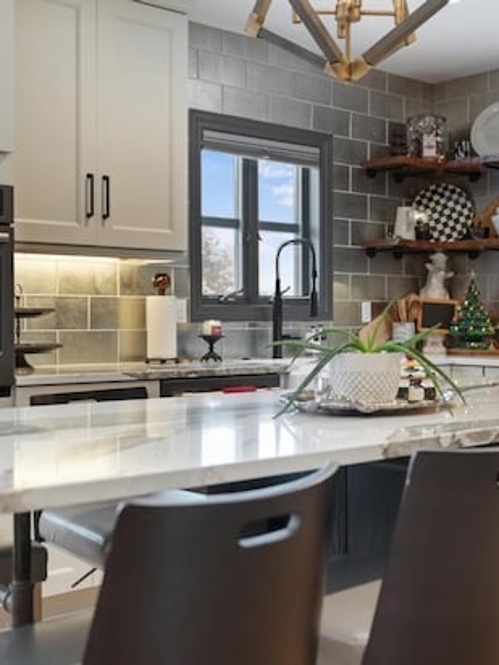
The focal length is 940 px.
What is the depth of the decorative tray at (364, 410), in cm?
201.2
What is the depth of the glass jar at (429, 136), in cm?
523.8
